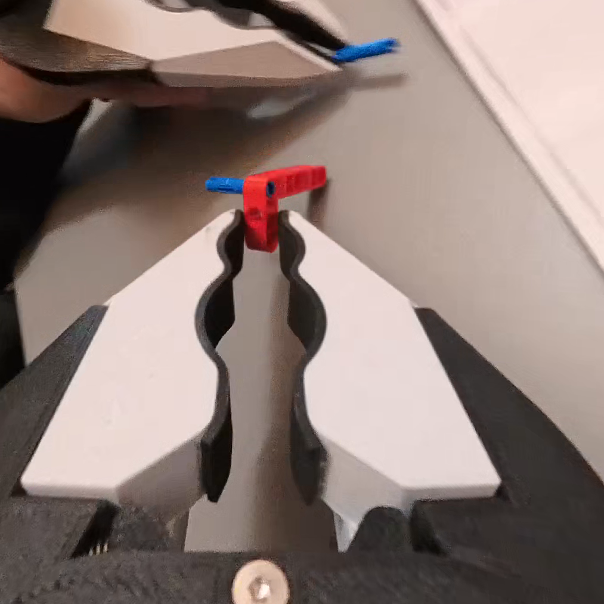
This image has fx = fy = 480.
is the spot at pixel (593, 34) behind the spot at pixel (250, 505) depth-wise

no

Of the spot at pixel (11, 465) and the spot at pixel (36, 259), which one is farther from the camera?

the spot at pixel (36, 259)

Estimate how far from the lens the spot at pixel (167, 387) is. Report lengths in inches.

about 3.0 in

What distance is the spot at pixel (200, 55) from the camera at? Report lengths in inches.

about 6.1 in

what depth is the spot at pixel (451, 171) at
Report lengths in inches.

about 5.8 in

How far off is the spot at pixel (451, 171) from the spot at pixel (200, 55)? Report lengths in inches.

about 3.6 in

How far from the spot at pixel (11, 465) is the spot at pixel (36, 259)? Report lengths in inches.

about 9.9 in

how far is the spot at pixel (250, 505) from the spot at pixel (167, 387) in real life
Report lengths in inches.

about 3.8 in

